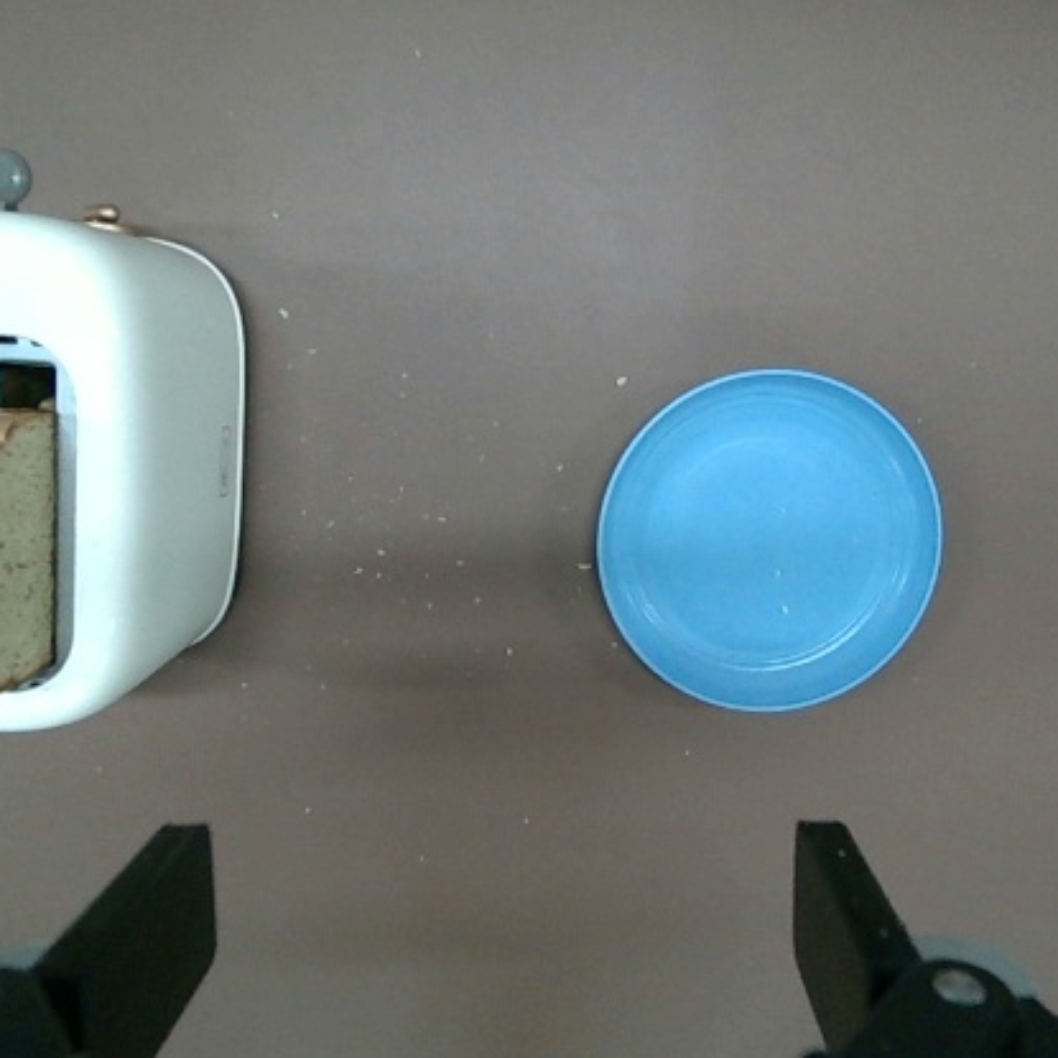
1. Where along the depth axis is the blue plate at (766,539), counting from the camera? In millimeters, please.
581
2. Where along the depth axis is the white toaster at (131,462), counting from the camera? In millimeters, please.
416
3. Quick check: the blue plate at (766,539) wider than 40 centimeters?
No
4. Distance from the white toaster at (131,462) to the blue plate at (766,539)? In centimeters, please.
35
